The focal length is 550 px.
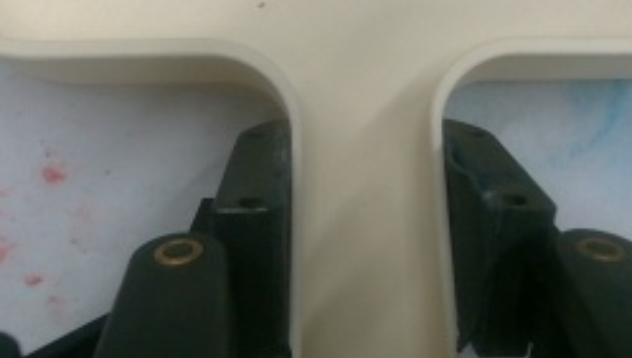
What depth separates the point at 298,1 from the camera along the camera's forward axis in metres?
0.108

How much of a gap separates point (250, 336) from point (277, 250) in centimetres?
1.2

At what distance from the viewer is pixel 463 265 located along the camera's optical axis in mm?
80

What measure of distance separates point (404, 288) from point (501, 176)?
0.029 m

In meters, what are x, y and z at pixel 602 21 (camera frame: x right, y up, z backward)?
(0.056, 0.030, -0.106)

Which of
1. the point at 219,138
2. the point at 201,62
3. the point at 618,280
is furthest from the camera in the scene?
the point at 219,138

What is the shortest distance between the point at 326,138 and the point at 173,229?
36 mm

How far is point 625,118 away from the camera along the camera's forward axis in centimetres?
11.3

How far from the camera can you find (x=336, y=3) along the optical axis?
10.8cm

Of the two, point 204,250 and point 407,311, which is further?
point 407,311

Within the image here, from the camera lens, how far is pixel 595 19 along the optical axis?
0.349 feet

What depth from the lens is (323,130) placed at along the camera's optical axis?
10.3cm

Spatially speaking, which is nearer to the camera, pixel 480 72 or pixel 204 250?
pixel 204 250

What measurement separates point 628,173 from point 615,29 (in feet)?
0.095

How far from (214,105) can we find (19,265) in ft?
0.163

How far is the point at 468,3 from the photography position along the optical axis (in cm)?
10.7

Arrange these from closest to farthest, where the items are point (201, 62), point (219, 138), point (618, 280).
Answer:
point (618, 280) < point (201, 62) < point (219, 138)

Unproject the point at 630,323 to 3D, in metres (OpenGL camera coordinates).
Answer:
(0.032, -0.015, -0.055)

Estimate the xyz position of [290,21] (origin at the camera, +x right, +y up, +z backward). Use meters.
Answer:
(-0.005, 0.030, -0.107)

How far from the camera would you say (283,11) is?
108 mm

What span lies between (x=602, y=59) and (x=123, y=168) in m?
0.091

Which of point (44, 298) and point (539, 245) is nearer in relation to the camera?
point (539, 245)

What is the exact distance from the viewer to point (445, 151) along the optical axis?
0.287 ft
